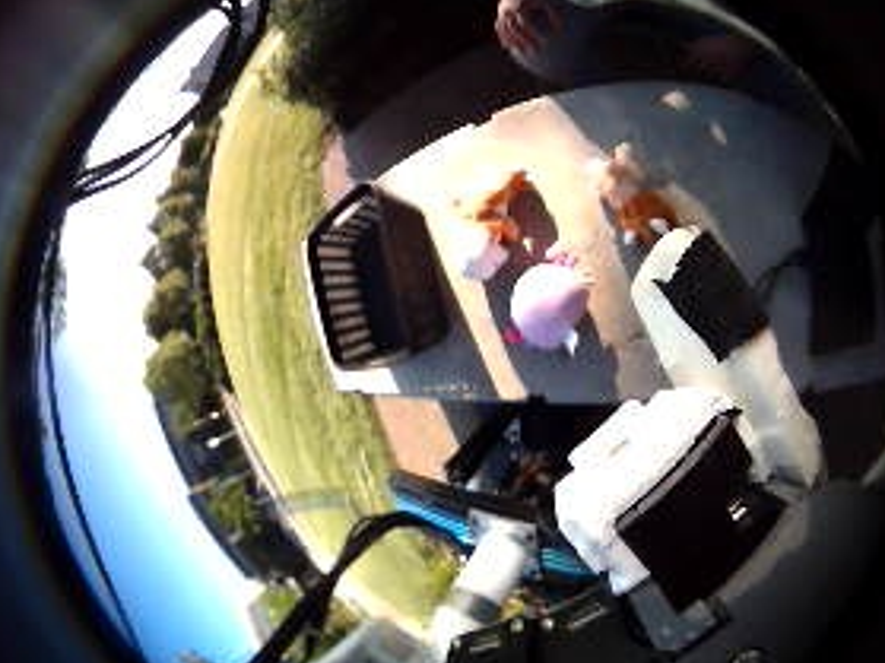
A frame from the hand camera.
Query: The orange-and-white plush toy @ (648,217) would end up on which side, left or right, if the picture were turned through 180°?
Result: left
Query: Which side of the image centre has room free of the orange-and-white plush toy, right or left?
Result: left
